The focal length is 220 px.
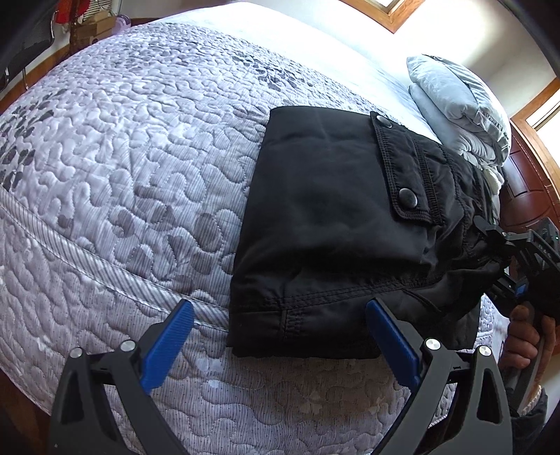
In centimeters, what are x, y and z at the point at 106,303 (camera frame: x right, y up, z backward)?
(-12.0, -4.6, -10.7)

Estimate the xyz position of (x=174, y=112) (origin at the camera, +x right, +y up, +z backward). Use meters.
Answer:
(-0.119, 0.141, -0.190)

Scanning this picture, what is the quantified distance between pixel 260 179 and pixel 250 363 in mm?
141

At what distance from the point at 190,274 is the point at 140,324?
5.3cm

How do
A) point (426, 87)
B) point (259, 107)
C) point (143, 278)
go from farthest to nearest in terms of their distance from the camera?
point (426, 87) > point (259, 107) > point (143, 278)

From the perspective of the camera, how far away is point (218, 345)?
0.133 meters

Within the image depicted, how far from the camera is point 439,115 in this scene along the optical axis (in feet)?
2.359

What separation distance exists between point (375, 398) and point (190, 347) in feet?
0.629

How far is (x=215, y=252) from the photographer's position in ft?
0.507

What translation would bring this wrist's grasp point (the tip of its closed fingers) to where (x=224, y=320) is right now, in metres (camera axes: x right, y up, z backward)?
(-0.039, -0.024, -0.010)

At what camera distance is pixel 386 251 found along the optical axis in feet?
0.447

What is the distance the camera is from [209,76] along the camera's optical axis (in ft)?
0.805

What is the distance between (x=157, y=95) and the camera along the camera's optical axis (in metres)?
0.189

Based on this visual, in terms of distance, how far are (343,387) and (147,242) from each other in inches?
8.12

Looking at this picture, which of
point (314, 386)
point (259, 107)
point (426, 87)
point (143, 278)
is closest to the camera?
point (143, 278)

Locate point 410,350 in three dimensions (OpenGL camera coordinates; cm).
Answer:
(5.5, -4.7, -6.9)

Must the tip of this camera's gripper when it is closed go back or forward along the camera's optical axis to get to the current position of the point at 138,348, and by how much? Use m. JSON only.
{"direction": "back", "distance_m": 0.067}

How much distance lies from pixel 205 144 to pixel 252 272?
139 millimetres

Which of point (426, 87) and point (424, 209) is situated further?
point (426, 87)

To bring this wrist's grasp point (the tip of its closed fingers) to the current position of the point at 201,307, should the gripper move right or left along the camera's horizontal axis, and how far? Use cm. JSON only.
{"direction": "left", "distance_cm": 5.5}

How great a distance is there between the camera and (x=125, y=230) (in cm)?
12.9

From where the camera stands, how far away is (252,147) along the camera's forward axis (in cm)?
21.3

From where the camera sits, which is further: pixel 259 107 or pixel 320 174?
pixel 259 107

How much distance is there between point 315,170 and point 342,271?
0.079 m

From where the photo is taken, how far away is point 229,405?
11.6cm

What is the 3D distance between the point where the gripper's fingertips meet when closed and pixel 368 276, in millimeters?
62

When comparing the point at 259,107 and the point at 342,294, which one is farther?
the point at 259,107
